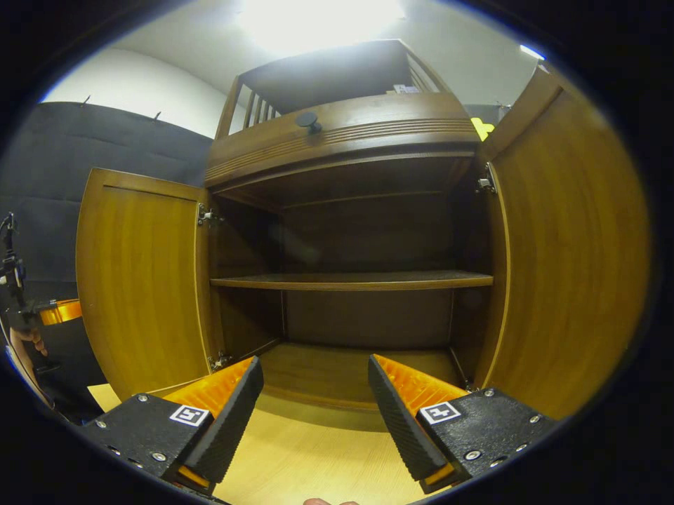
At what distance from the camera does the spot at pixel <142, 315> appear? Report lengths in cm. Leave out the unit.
28.3
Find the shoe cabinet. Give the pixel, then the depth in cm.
<348, 232>, 66.3 cm
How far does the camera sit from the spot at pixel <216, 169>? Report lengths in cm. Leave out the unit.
42.0
